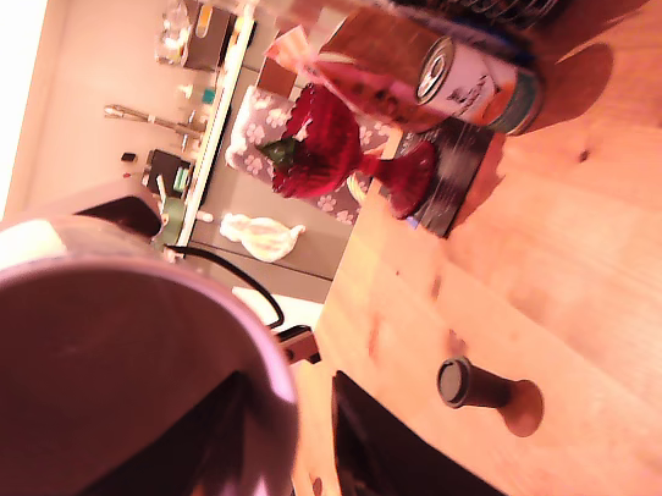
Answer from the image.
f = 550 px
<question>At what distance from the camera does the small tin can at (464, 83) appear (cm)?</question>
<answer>approximately 43.1 cm</answer>
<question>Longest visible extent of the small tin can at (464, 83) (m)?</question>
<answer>approximately 0.099 m</answer>
